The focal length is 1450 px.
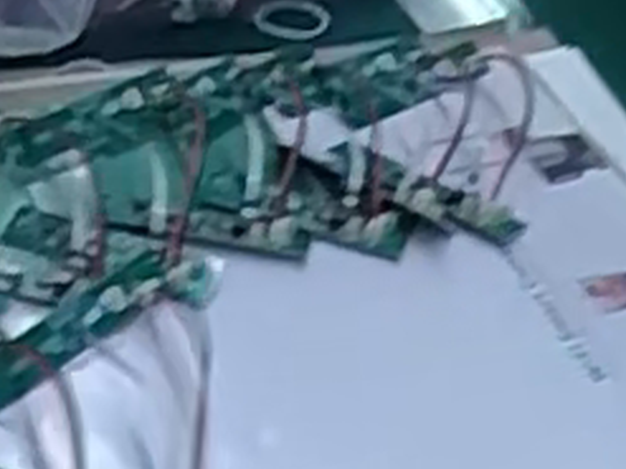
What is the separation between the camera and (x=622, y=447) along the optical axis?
1.572ft

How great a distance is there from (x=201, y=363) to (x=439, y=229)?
0.132 metres

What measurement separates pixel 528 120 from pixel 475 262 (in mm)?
88

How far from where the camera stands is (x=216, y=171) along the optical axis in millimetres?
569

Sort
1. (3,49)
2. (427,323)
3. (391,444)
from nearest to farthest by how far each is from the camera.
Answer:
1. (391,444)
2. (427,323)
3. (3,49)

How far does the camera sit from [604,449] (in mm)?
478

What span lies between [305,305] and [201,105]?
111mm

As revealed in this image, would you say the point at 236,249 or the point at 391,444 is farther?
the point at 236,249

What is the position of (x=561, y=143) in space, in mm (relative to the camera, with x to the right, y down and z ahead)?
(103, -38, 616)

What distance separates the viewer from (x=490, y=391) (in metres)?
0.493

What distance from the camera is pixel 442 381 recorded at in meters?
0.494

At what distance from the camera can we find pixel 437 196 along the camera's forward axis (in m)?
0.564

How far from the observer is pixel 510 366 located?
50.6cm

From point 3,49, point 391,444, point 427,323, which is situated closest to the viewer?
point 391,444

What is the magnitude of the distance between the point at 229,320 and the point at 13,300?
7.8cm

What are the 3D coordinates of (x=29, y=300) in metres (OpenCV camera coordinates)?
(-0.099, 0.023, 0.497)

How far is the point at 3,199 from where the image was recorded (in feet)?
1.773

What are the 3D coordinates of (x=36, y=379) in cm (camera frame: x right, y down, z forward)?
(-9.0, 4.7, 46.7)

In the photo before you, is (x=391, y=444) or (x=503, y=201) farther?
(x=503, y=201)

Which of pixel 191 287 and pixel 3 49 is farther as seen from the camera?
pixel 3 49

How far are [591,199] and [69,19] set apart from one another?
0.739 ft

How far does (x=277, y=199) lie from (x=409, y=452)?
0.125 meters

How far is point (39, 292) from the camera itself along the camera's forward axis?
50.0cm
